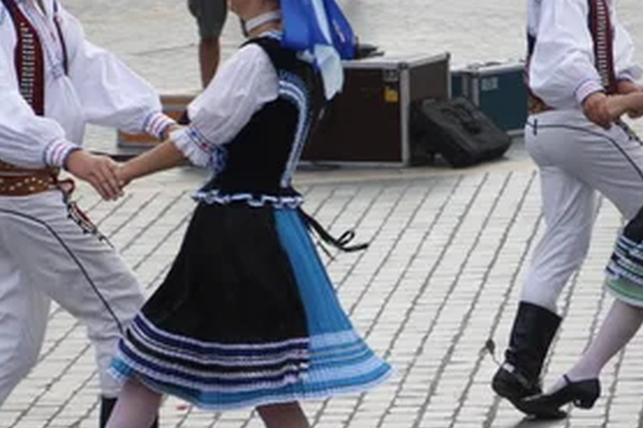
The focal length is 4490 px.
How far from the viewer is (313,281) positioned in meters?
11.9

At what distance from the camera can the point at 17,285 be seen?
1257cm

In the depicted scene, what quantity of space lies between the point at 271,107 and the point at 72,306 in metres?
1.18

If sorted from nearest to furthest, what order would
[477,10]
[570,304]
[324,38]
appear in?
1. [324,38]
2. [570,304]
3. [477,10]

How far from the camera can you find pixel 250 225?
11.8m

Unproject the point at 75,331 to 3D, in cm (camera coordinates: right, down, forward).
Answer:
(-95, 45, 1726)

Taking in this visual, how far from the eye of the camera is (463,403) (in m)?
15.3

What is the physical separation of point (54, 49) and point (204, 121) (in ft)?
3.24

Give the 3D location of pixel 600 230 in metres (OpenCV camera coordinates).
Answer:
(1.23, 0.07, 19.96)

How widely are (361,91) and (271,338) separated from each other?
10.9 meters

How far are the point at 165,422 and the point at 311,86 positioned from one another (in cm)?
332

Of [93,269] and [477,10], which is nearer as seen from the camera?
[93,269]

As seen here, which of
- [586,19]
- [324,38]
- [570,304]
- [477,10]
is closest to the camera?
[324,38]

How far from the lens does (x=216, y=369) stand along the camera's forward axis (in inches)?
465

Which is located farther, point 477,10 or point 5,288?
point 477,10

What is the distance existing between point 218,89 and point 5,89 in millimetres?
703

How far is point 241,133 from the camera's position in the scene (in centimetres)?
1171

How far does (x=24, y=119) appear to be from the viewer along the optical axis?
1189 cm

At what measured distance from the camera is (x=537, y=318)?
15022 mm

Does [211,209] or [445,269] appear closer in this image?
[211,209]

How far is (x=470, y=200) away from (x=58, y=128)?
30.9ft

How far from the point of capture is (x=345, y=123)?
74.3 ft

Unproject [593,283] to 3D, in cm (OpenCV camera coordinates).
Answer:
(110, 28, 1817)
